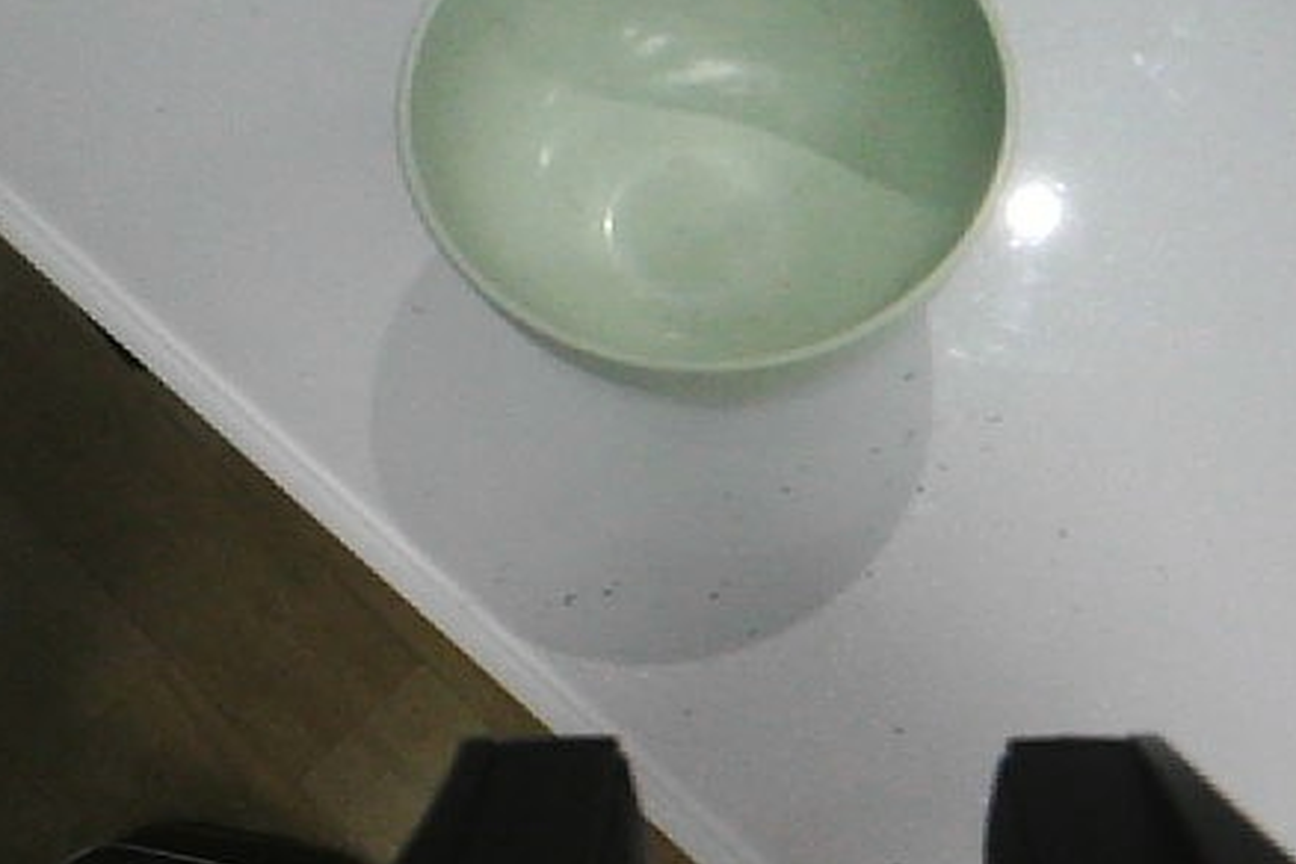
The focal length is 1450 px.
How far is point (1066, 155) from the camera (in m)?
0.38
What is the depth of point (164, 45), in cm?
39.5
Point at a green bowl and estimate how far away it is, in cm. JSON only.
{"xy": [708, 90], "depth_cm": 36.8}
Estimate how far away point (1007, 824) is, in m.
0.10
